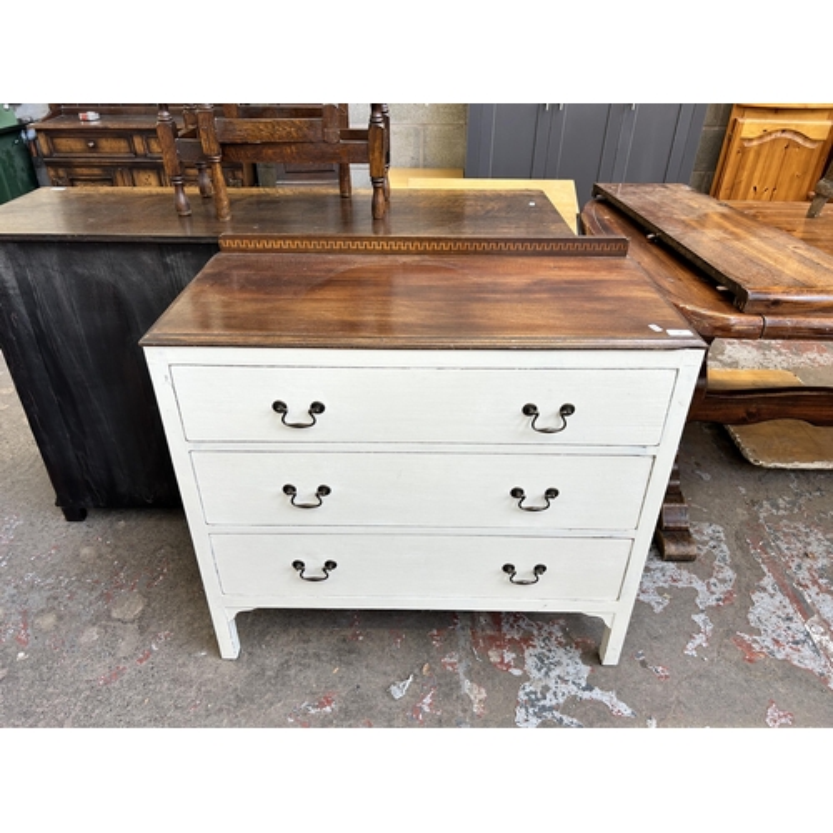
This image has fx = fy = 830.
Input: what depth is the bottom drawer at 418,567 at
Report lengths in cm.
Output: Maybe 162.7 cm.
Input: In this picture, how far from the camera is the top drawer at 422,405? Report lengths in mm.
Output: 1436 mm, roughly.
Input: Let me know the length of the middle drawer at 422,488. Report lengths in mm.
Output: I'd say 810 mm.
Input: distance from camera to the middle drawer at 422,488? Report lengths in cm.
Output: About 152.5 cm from the camera.
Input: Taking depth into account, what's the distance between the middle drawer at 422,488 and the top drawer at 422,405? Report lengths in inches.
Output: I get 6.9 in.
